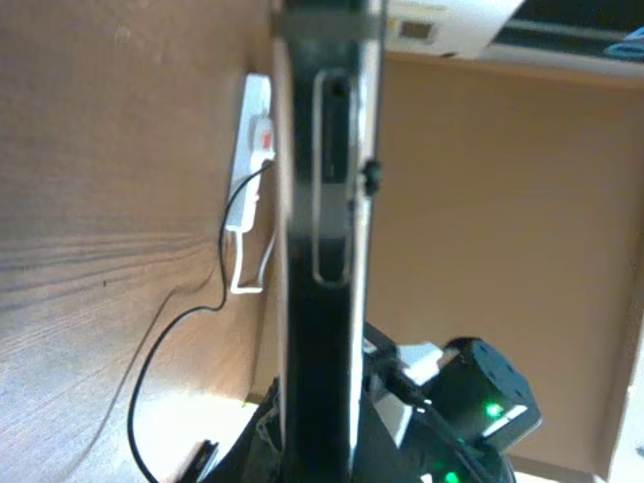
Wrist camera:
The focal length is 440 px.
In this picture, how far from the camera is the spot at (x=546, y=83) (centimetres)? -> approximately 90.5 centimetres
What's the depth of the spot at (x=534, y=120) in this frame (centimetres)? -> approximately 91.1 centimetres
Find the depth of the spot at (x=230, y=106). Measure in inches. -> approximately 20.5 inches
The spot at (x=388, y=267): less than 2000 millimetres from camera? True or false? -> true
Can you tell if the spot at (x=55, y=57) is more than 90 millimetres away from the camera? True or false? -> true
